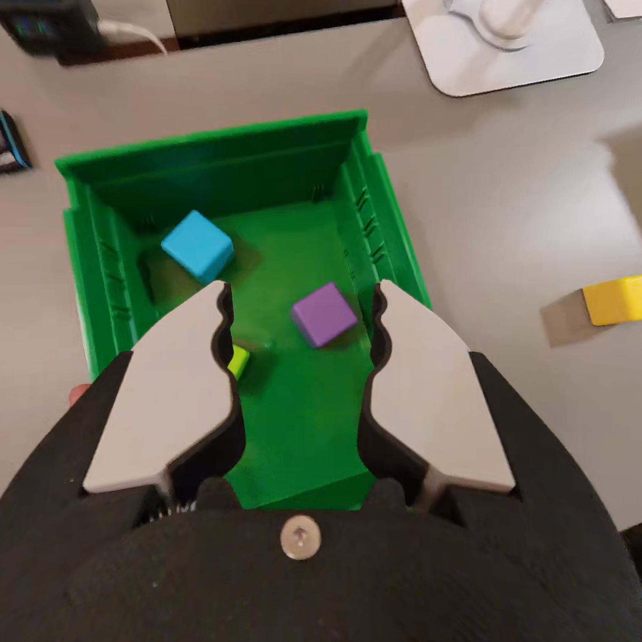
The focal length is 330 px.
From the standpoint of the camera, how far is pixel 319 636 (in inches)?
1.67

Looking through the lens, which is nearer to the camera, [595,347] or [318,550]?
[318,550]

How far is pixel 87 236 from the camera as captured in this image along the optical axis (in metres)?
0.21

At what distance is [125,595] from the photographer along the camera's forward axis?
4.4cm

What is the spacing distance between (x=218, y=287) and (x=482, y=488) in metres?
0.10

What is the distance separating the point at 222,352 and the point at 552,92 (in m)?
0.50

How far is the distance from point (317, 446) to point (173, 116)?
0.35 m

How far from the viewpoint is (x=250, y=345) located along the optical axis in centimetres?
30.0

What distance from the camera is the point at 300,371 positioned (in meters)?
0.30

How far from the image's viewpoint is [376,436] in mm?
72

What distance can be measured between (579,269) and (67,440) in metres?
0.45

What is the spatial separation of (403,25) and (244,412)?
455mm

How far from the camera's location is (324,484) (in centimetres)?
29.6

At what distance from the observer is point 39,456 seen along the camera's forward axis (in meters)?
0.06

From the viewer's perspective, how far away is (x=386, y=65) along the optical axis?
364mm

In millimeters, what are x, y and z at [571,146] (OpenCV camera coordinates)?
(282, -198, 384)

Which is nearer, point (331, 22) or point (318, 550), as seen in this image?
point (318, 550)

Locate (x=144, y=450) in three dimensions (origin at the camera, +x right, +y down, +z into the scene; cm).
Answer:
(-3.5, 2.6, 6.5)

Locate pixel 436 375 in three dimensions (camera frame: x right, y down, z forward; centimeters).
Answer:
(2.9, 1.4, 8.6)

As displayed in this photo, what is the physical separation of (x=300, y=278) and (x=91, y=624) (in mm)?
286
